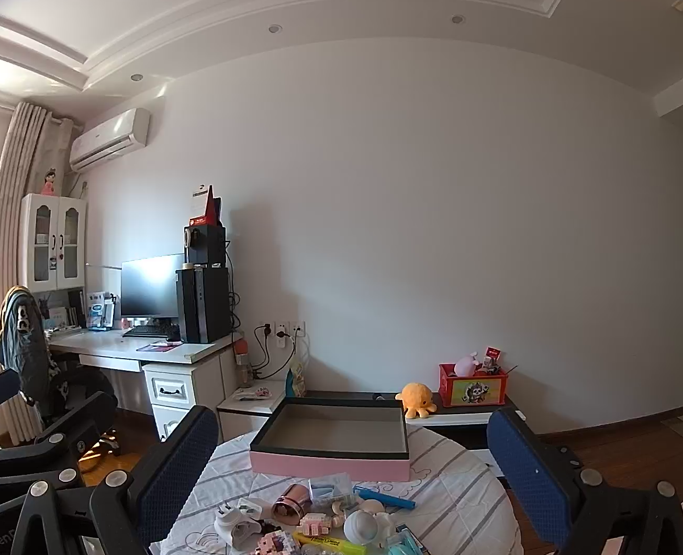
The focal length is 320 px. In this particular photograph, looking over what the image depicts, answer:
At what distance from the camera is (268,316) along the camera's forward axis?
1.760m

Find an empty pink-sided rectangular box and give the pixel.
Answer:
(330, 467)

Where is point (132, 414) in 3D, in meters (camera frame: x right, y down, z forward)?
(-1.652, 1.002, 1.961)

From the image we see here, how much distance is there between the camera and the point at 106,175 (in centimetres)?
196.0

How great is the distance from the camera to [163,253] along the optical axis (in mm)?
1856

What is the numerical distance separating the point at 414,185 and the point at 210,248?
3.653 feet

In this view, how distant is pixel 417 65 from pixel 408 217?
1.039 metres

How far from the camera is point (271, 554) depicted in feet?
0.900

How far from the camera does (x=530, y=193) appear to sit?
159.2 cm

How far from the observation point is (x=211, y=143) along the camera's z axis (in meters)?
1.828

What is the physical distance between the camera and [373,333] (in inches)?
66.42

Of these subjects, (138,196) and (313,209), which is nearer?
(313,209)

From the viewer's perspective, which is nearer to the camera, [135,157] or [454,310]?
[454,310]

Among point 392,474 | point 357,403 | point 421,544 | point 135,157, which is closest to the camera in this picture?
point 421,544

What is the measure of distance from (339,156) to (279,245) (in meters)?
0.601

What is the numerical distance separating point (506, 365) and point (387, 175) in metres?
1.243

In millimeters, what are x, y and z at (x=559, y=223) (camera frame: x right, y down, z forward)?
(1266, -360, 1565)

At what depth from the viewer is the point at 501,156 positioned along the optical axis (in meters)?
1.615
